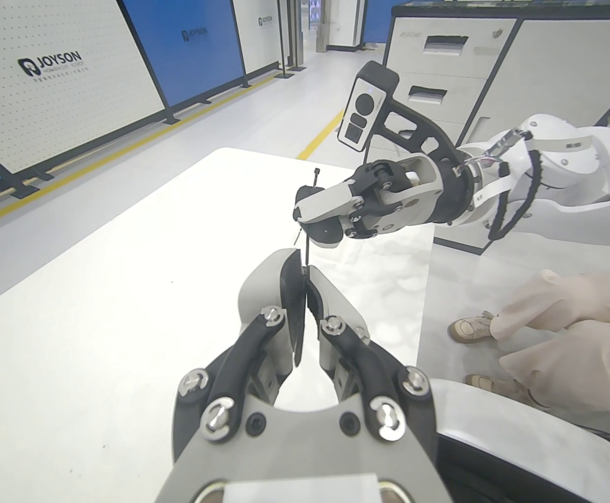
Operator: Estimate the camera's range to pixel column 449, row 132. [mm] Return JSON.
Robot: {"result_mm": 847}
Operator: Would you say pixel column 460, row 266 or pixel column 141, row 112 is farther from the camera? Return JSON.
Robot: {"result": "pixel column 141, row 112"}
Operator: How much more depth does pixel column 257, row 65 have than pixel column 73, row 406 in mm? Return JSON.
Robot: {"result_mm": 2534}
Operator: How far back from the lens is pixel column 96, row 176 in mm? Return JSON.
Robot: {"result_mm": 1565}
